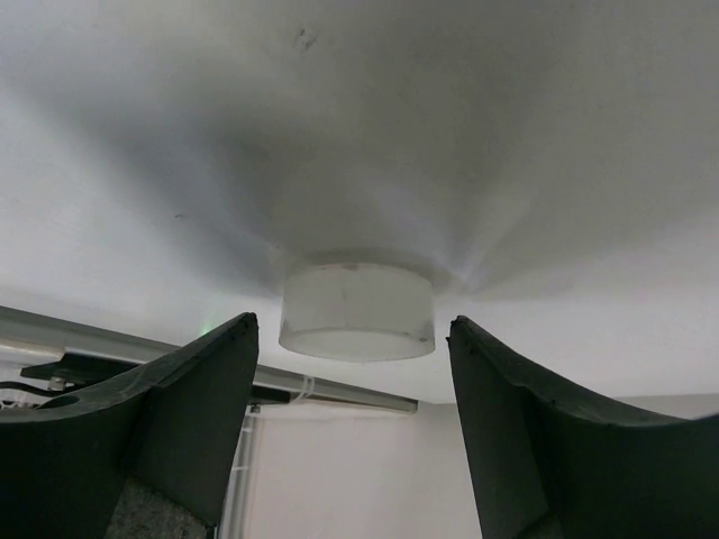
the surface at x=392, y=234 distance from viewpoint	0.106m.
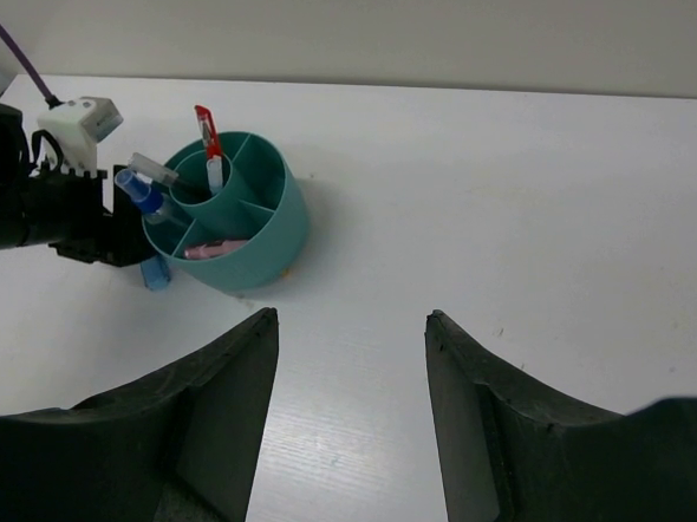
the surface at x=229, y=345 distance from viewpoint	0.111m.
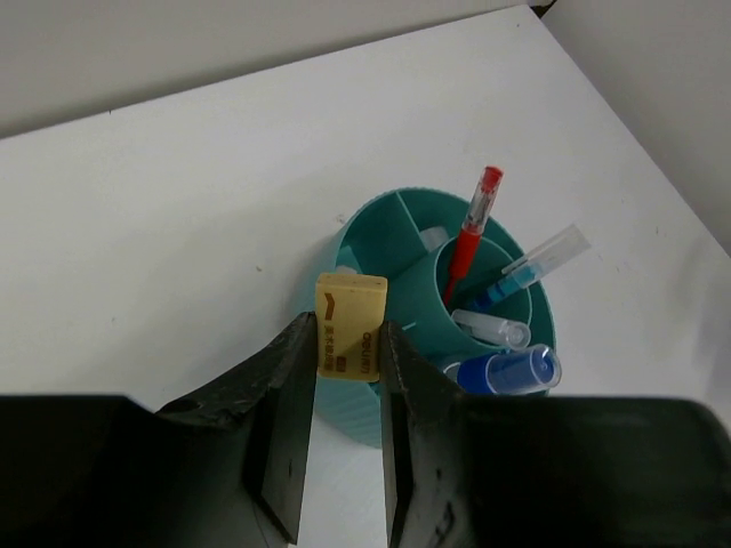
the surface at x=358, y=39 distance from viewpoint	0.442m.
